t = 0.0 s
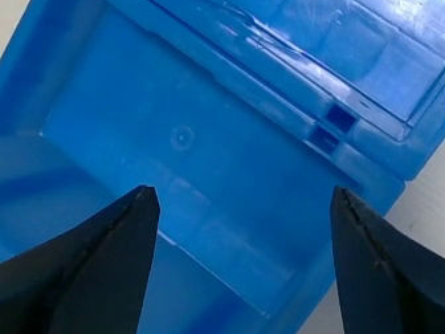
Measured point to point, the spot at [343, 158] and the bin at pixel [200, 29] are 3 in apart.
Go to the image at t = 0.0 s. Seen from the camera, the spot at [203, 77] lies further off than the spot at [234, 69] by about 5 in.
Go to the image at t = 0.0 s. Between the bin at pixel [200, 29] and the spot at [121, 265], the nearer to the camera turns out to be the spot at [121, 265].
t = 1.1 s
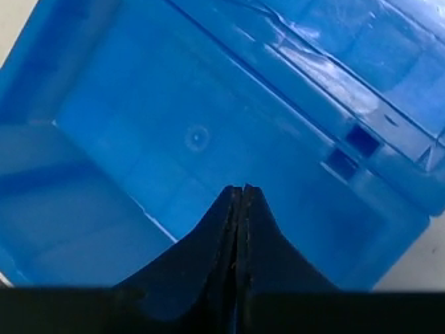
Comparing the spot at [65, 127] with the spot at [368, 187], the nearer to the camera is the spot at [368, 187].
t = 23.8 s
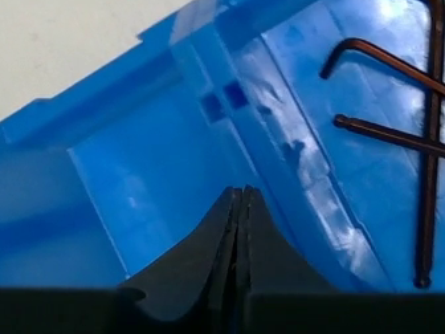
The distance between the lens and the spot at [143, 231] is 14 in.
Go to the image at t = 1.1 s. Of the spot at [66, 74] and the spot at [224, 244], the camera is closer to the spot at [224, 244].
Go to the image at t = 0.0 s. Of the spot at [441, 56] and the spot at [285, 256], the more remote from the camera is the spot at [285, 256].
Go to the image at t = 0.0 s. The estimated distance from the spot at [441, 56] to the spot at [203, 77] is 6 in.
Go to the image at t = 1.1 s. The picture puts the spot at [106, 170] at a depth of 14 in.
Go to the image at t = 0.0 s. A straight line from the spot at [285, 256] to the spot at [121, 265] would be 9 in long.
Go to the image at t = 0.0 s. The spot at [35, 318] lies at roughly 3 in from the camera.
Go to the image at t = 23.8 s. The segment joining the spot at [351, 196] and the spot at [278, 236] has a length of 8 in.
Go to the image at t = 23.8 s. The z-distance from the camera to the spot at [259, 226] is 4 in.
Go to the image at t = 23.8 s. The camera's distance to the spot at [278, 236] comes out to 4 in.
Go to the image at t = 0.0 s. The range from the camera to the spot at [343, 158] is 8 in.
